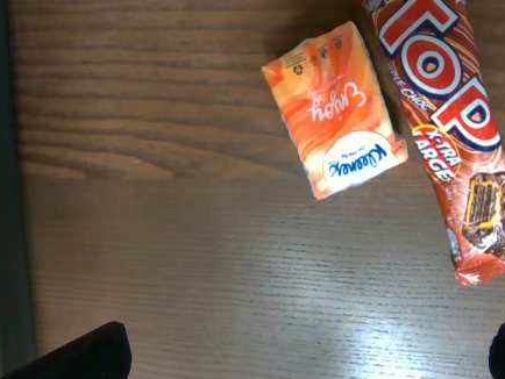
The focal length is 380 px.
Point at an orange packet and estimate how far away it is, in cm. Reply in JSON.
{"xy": [322, 81], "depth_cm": 18.3}
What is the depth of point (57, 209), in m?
0.248
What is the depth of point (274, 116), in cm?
21.7
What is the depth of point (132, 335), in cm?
25.9
